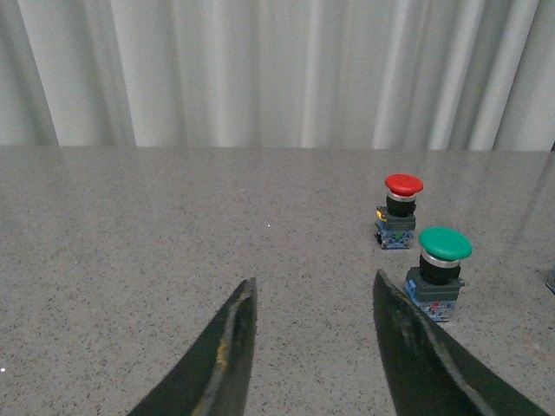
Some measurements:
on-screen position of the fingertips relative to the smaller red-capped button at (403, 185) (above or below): below
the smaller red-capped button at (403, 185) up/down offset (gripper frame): 8.2 centimetres down
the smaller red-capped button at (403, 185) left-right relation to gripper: right
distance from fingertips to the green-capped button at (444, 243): 19.5 centimetres
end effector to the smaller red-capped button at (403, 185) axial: 23.3 centimetres
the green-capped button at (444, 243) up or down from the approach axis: down
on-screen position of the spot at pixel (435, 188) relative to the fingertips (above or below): above
